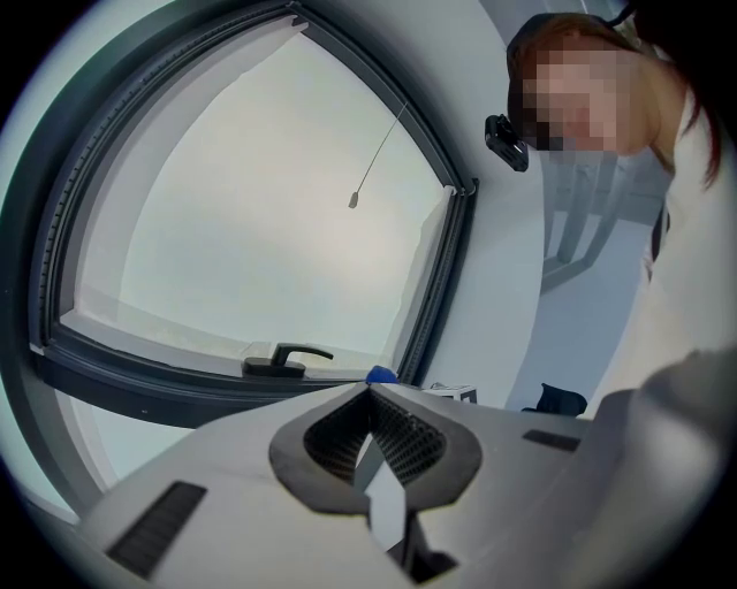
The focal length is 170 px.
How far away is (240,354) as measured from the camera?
26.7cm

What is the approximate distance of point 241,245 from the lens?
0.799 feet

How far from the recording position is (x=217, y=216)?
0.683ft

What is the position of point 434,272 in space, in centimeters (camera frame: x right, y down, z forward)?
(22.6, -8.1, 56.5)

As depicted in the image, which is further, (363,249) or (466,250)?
(466,250)

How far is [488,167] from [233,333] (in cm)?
93.9

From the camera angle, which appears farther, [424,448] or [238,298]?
[238,298]

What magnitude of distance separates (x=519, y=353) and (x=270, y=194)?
679mm

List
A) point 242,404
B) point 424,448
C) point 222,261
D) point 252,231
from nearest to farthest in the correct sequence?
point 424,448, point 242,404, point 222,261, point 252,231

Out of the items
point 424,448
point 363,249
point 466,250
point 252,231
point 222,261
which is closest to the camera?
point 424,448

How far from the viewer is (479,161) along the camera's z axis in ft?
1.651

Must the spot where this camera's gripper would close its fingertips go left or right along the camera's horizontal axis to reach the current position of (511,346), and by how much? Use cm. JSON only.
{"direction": "right", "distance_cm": 38.8}

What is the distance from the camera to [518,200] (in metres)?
0.463

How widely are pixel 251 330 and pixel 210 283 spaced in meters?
0.109

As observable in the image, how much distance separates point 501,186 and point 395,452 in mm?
851

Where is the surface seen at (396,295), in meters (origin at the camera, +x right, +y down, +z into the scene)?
(0.087, -0.003, 0.524)

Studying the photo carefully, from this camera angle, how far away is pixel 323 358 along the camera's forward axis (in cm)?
39.1

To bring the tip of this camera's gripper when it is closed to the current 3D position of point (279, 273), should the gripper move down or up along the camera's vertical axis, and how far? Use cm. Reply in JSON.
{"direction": "up", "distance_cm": 9.5}

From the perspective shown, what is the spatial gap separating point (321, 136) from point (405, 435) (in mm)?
467

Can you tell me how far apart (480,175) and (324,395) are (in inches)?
34.68

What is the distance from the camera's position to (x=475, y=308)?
0.494 metres

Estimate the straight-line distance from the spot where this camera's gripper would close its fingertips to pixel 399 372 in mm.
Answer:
482

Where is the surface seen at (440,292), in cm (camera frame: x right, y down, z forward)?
(23.6, -1.0, 54.2)

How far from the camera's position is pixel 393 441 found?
0.078 meters

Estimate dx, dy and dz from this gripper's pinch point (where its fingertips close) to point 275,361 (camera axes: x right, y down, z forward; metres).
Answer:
(-0.178, 0.068, 0.177)

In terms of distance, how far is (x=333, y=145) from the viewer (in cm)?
30.1

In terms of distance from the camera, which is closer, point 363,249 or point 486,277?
point 363,249
